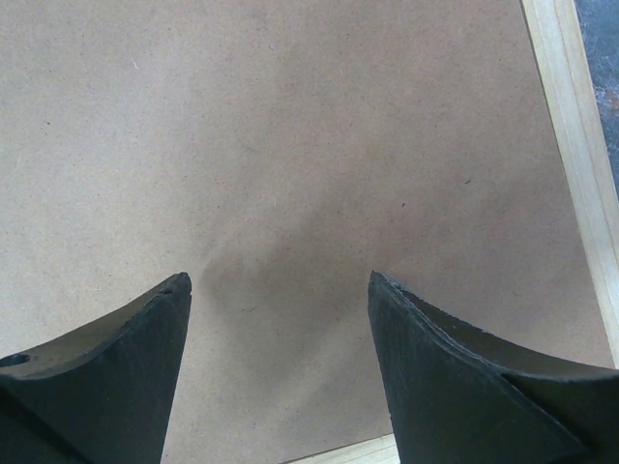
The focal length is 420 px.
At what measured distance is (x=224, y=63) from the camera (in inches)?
5.84

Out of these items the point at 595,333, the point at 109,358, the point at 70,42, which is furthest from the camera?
the point at 595,333

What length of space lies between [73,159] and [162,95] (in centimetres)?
4.4

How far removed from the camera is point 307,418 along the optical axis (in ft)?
0.578

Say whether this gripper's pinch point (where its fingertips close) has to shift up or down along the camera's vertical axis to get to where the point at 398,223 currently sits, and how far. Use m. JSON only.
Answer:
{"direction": "up", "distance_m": 0.021}

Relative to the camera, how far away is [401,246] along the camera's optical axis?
16.2cm

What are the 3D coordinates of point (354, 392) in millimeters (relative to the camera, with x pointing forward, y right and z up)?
(174, 18, -67)

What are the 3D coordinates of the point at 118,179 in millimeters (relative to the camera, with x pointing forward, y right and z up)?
(156, -74, 20)

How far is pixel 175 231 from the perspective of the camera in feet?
0.526

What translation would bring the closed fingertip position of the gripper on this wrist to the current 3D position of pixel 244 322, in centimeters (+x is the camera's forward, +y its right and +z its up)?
(1.9, -1.5, -1.9)

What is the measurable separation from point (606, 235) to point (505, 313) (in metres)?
0.046

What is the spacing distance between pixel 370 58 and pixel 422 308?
9.1 cm

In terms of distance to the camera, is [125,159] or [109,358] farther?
[125,159]

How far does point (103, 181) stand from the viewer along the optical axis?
6.14 inches

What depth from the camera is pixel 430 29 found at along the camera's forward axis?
14.7 centimetres

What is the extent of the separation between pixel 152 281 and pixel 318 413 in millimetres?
88

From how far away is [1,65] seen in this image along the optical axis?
147 mm

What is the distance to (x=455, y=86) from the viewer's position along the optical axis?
0.495ft

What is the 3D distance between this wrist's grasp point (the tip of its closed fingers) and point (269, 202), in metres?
0.031

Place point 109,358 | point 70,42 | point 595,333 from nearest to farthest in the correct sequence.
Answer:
point 109,358
point 70,42
point 595,333

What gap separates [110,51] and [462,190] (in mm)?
139

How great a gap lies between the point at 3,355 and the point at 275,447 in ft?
0.406

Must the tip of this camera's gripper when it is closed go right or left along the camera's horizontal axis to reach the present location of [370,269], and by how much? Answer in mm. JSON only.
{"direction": "right", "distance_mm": 35}

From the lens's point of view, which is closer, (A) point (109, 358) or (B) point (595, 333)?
(A) point (109, 358)

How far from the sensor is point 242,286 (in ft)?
0.541

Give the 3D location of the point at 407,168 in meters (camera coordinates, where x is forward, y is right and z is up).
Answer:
(0.156, 0.036, 0.023)

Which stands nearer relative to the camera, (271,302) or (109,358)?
(109,358)
